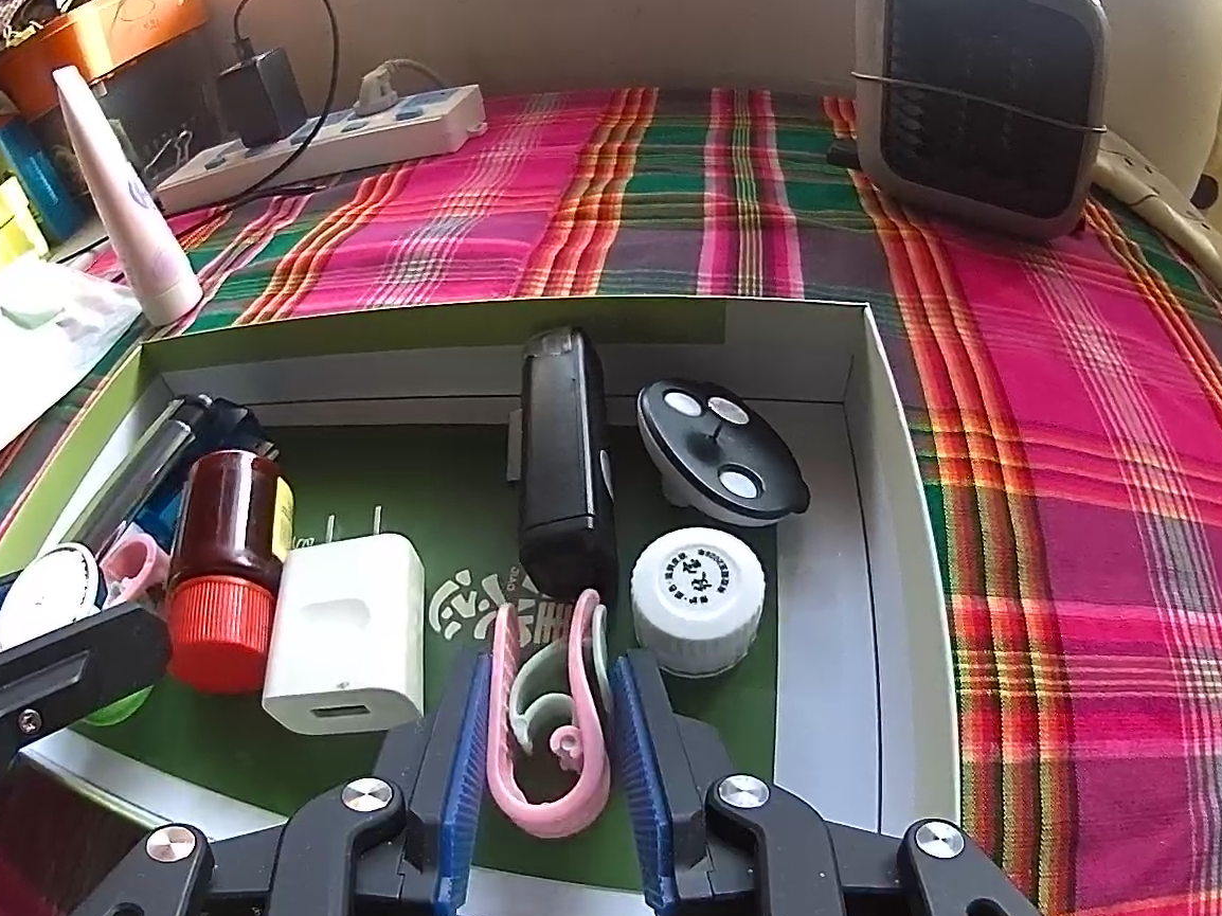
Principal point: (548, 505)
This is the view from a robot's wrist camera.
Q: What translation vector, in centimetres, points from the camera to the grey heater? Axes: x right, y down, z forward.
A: (18.1, -17.3, 18.4)
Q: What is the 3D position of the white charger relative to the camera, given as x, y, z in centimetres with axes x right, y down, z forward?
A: (-4.1, 2.6, 12.9)
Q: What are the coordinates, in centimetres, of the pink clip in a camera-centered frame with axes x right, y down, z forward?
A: (0.3, 4.4, 11.4)
